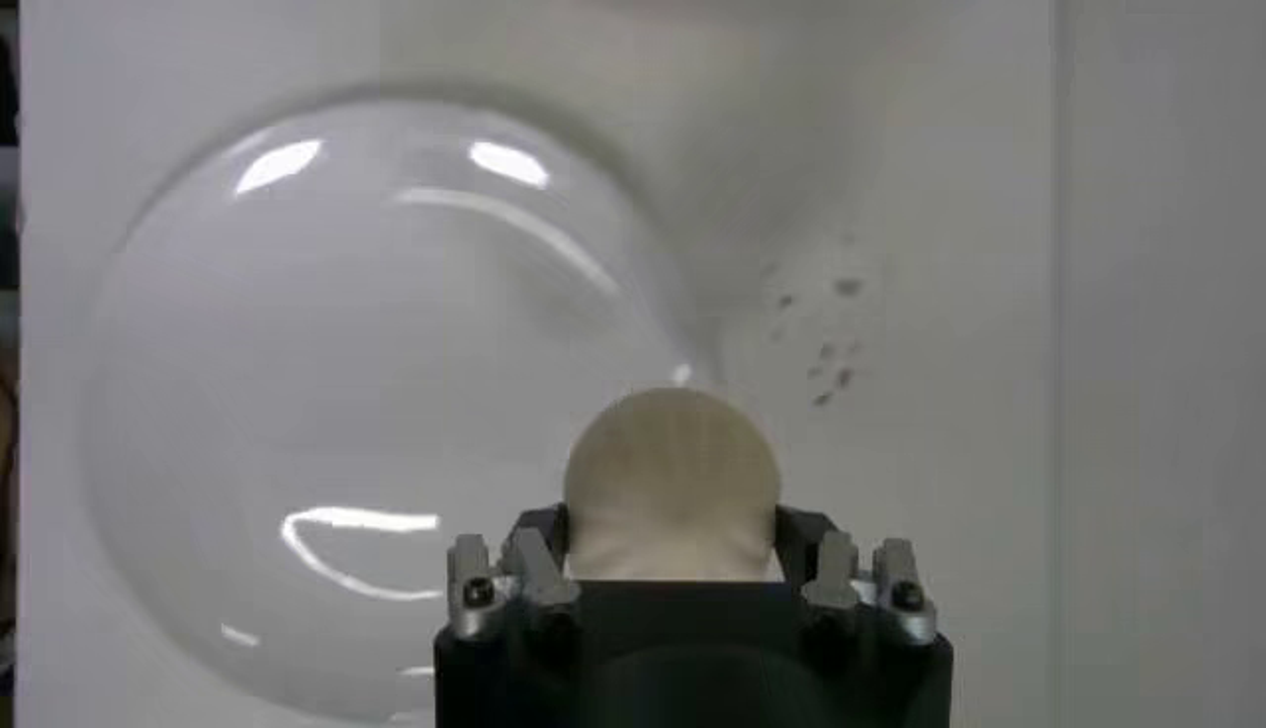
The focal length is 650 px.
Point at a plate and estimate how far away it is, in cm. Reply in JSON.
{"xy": [355, 355], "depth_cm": 35.1}
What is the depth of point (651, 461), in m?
0.21
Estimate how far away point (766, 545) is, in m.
0.21
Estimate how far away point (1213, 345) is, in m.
0.43
